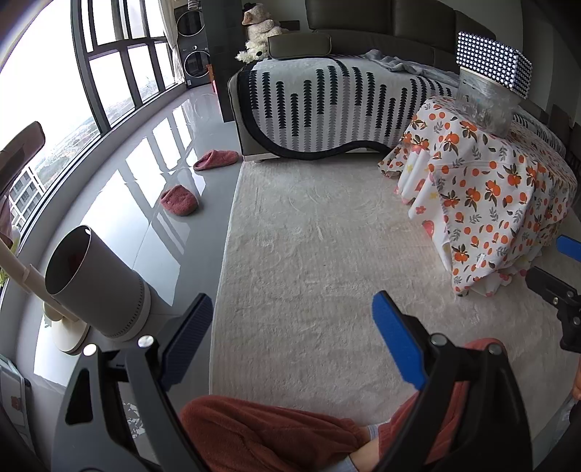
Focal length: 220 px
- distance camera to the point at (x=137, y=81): 74 in
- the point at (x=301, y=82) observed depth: 25 in
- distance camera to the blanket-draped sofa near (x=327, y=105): 28 in
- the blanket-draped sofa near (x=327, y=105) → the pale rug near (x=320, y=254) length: 21 in
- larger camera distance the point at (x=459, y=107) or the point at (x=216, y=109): the point at (x=216, y=109)
